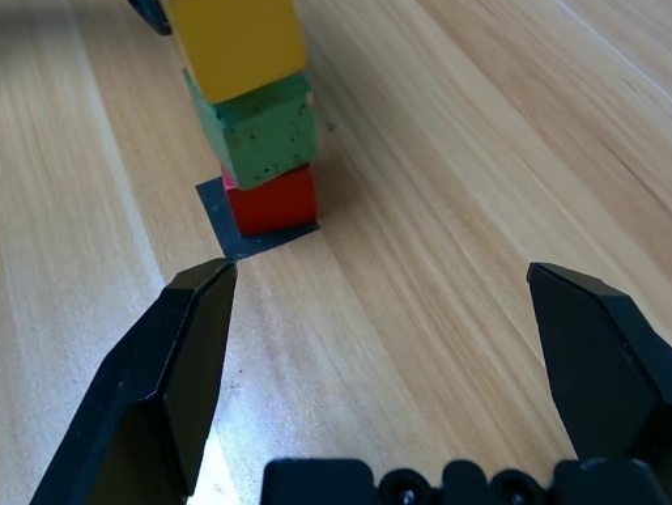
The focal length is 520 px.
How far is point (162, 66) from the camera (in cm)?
32.4
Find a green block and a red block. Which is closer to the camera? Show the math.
Green block: at (256, 130), depth ~ 19.8 cm
Red block: at (271, 199), depth ~ 23.5 cm
Comparison: 19.8 < 23.5
Closer to the camera: green block
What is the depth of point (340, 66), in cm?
32.0
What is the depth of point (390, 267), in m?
0.245
